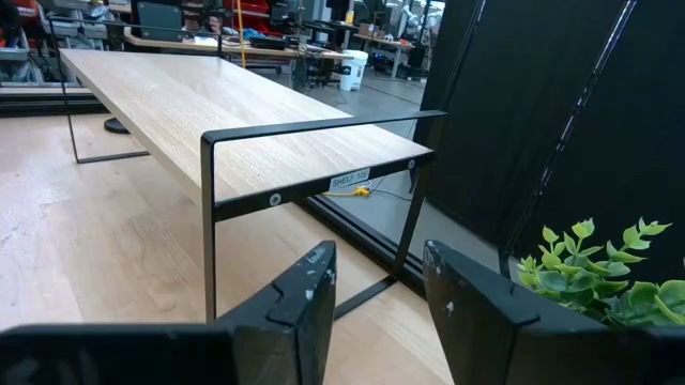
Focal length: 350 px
Prompt: Compared with the point at [451, 155], is the point at [271, 319] closer to the camera?
Response: yes

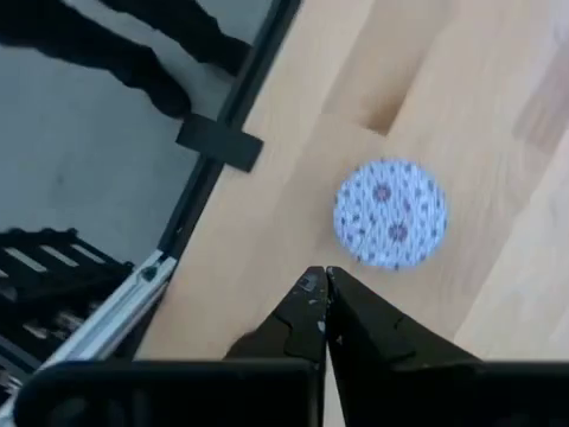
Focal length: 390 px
Prompt: Compared with the point at [16, 159], is the point at [468, 330] closer to the camera?
Response: yes

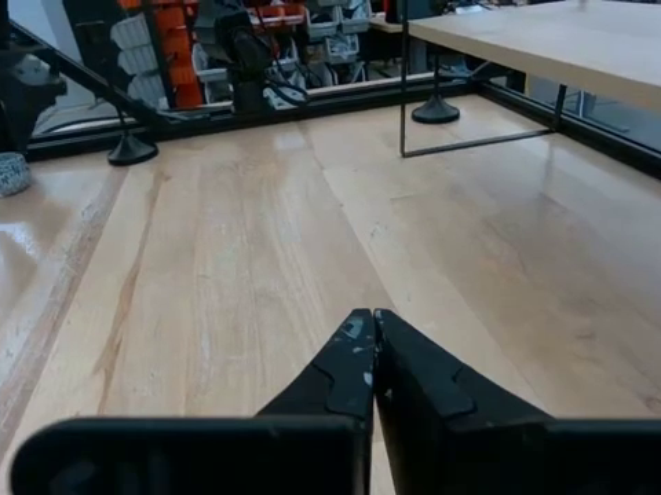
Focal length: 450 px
Prompt: Compared with the point at [522, 337], is the point at [445, 187] closer to the camera?
Response: no

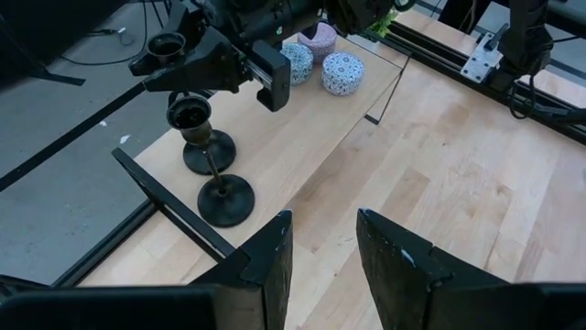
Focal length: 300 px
Prompt: Compared with the point at [11, 114], is the point at [163, 235] closer to the camera?
Response: yes

